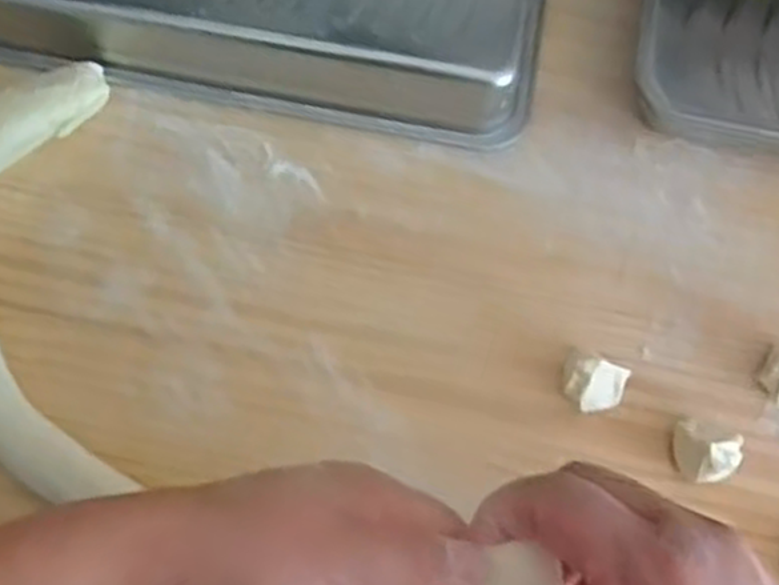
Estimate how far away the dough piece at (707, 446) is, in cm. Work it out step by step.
Edges: (671, 450), (743, 450)
True size: about 3.0 cm
Size in pixels = 743 - 671 = 72 px
Focal length: about 980 px
Distance = focal length * true size / size in pixels = 980 * 3.0 / 72 = 40.8 cm
